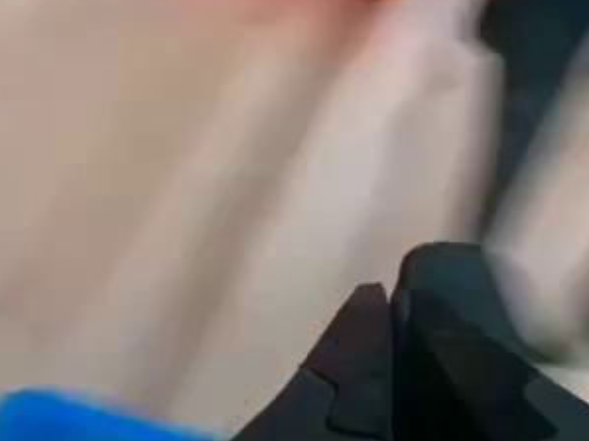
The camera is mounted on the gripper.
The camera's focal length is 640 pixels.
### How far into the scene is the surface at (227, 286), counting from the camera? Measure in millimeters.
258

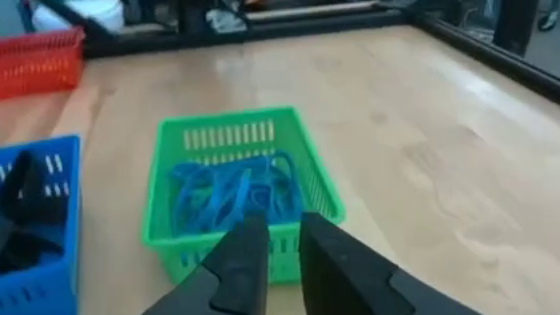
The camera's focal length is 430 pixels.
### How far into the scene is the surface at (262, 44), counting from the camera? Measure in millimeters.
663

